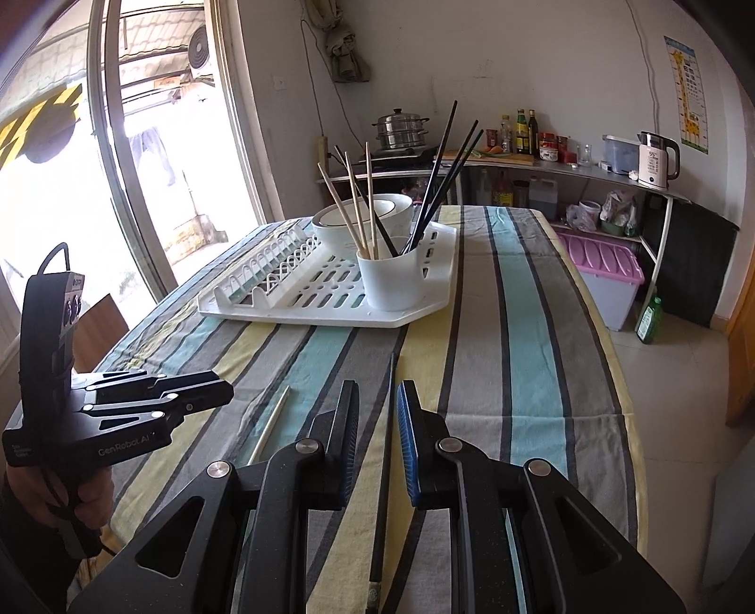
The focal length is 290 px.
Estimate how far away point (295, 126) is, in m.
1.19
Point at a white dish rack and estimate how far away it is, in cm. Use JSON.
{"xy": [292, 282], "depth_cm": 40.7}
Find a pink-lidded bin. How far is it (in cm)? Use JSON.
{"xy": [612, 274], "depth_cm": 92.8}
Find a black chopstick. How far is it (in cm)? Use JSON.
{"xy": [378, 544], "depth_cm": 13.8}
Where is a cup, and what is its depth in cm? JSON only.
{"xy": [394, 282], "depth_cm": 29.1}
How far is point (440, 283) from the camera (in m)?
0.33
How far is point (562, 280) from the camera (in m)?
0.32
